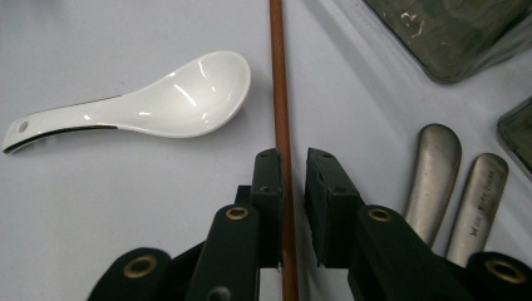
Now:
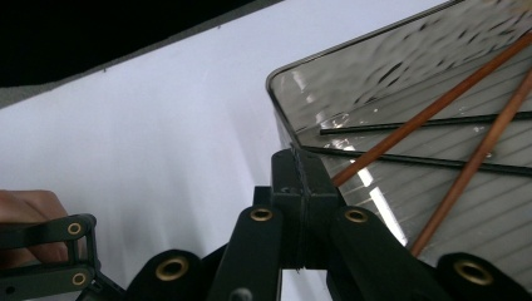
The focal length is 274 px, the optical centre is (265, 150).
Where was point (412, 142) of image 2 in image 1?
out of view
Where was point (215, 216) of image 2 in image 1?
out of view
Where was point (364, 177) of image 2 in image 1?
out of view
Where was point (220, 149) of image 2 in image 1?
out of view
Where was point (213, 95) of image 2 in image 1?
out of view
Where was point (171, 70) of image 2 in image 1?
out of view
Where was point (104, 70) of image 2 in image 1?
out of view
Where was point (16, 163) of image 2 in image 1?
out of view
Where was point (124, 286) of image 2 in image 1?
out of view
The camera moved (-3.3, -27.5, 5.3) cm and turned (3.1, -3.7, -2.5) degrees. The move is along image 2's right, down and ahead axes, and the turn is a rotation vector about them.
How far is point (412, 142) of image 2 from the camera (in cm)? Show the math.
In image 1: out of view, so can't triangulate
Estimated depth: about 20.1 cm
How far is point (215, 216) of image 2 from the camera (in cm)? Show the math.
In image 1: out of view, so can't triangulate
Estimated depth: about 20.0 cm
